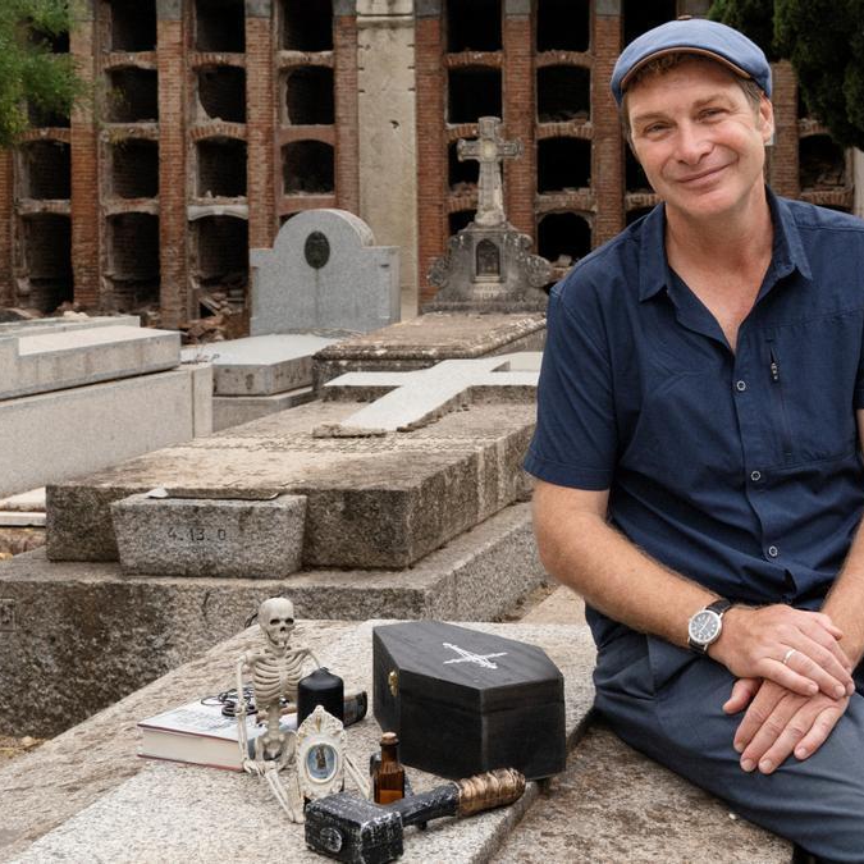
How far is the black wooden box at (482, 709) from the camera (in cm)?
231.2
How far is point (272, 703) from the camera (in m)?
2.430
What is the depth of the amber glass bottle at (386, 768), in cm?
218.9
